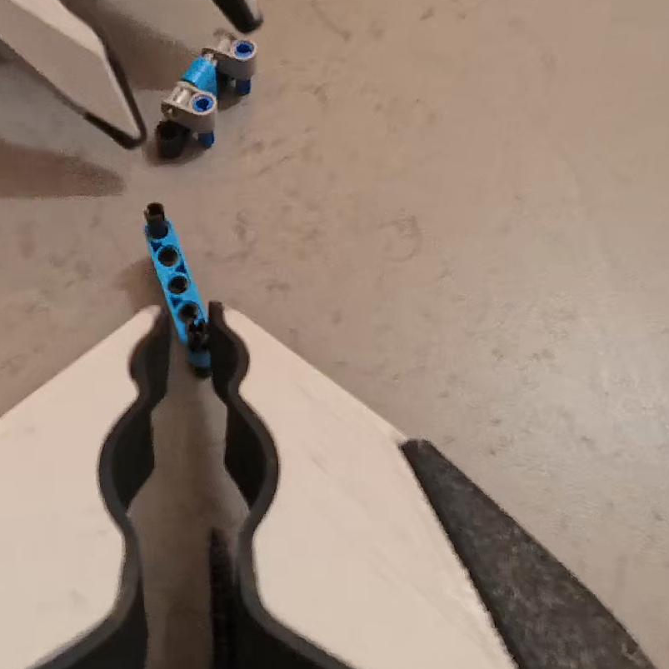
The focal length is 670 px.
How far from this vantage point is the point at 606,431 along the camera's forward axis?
0.173 meters

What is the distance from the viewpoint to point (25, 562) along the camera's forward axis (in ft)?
0.227

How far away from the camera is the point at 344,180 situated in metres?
0.194

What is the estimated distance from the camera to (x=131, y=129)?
6.64 inches

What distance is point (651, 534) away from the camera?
164 millimetres

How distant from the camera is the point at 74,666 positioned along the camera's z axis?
0.060 metres
